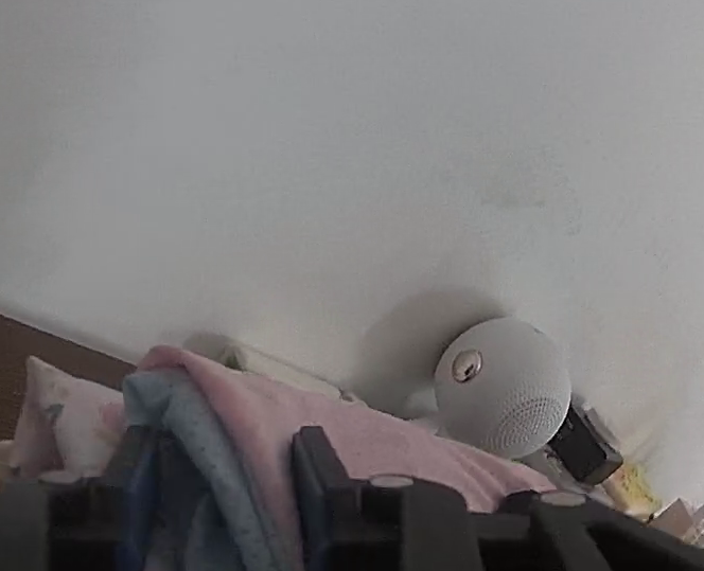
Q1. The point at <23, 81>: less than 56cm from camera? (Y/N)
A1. Y.

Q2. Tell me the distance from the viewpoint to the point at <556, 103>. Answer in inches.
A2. Depth: 16in.

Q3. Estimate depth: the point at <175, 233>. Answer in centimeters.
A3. I'd say 35cm.

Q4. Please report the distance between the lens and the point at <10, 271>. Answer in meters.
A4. The depth is 0.32m.

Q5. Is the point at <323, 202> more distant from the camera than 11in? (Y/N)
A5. Y.

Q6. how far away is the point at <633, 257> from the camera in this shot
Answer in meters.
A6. Close to 0.53m.

